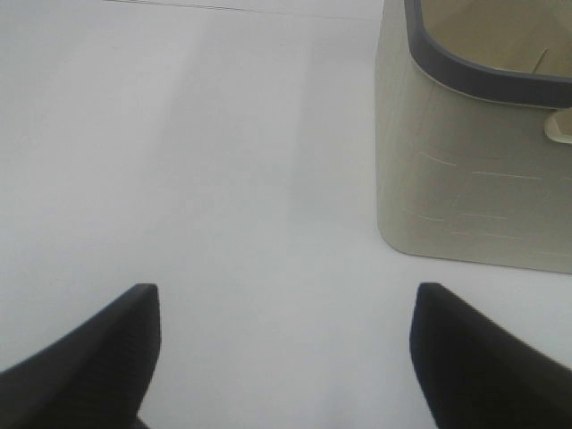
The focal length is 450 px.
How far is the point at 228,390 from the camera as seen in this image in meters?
0.330

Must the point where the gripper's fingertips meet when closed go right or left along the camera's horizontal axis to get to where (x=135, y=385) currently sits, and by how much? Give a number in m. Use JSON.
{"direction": "left", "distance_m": 0.034}

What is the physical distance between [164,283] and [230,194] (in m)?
0.109

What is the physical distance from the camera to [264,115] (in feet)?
1.687

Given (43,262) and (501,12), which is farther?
(501,12)

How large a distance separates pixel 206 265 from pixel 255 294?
51 mm

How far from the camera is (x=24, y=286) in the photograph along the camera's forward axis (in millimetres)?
374

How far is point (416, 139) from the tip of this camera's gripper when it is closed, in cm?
22.6

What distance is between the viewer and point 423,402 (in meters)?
0.329

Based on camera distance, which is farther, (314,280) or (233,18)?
(233,18)

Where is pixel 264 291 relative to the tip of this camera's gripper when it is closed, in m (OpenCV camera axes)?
(-0.018, 0.047, 0.258)

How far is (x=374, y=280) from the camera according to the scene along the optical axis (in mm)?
389

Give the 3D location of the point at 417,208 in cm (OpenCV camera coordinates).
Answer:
(10.4, 0.7, 35.3)

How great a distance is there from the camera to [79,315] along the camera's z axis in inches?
14.18

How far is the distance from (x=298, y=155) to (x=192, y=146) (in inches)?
4.48

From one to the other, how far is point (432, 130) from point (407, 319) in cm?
16.1

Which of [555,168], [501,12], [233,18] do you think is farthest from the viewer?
[233,18]

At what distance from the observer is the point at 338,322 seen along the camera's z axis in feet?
1.196

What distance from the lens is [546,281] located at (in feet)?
1.293

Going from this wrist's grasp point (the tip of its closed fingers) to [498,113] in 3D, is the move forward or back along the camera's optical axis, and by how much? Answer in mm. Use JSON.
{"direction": "forward", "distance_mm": 149}

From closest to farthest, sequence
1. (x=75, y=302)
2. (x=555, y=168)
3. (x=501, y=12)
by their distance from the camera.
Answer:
1. (x=555, y=168)
2. (x=75, y=302)
3. (x=501, y=12)

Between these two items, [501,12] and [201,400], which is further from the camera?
[501,12]

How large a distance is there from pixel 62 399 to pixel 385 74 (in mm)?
423

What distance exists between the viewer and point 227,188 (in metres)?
0.446

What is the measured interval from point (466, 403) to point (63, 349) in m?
0.079

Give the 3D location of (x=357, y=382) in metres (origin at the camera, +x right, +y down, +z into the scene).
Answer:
(0.054, 0.137, 0.337)

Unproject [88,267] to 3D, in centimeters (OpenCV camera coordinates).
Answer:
(-16.9, 5.9, 38.6)
